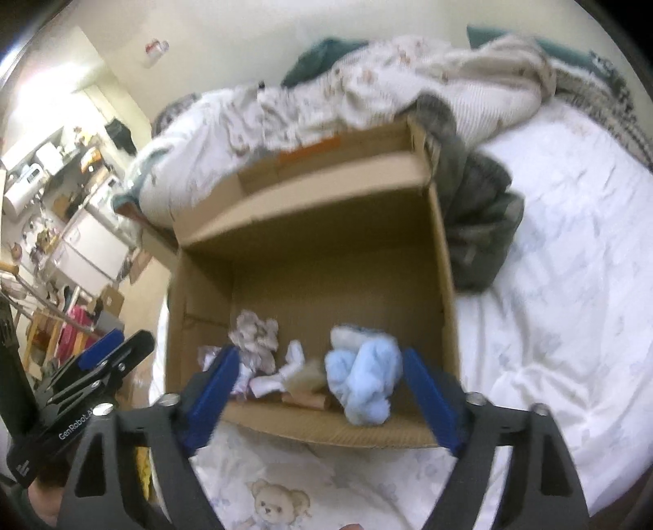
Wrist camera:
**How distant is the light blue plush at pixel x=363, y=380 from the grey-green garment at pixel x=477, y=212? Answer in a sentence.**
Taking depth into account, the grey-green garment at pixel x=477, y=212 and the light blue plush at pixel x=363, y=380 are 8.2 inches apart.

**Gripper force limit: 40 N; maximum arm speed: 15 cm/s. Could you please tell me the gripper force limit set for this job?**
40 N

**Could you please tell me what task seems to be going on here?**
Sorting small items in a box

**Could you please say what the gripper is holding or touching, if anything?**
The gripper's jaws are open and it does not appear to be holding anything.

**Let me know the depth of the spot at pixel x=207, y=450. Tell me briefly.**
The spot at pixel x=207, y=450 sits 10.0 inches from the camera.

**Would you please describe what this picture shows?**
A gripper with blue pads is positioned over an open cardboard box holding a few small soft items, set on a bed with rumpled bedding, with a cluttered room in the background.

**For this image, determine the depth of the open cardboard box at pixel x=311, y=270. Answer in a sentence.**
Relative to the camera, the open cardboard box at pixel x=311, y=270 sits at a depth of 12.1 inches.

